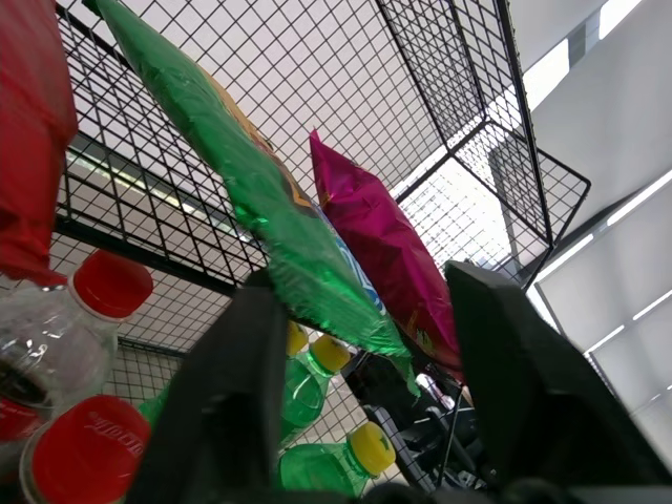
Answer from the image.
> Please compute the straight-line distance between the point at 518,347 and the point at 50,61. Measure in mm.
125 mm
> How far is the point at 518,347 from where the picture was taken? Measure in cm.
7.6 cm
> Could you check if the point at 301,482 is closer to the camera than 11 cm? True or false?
false
